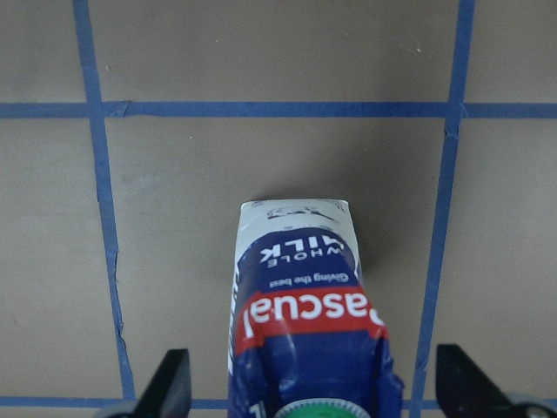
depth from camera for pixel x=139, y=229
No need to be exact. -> 29 cm from the camera.
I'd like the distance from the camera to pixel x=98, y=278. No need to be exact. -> I'd estimate 30 cm.
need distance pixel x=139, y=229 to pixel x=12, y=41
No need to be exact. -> I get 14 cm.
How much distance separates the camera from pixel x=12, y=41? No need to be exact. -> 26 cm, roughly.
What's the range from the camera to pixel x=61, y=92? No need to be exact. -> Close to 26 cm.
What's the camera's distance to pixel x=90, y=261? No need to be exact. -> About 30 cm.
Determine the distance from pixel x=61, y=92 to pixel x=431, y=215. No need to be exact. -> That's roughly 26 cm.
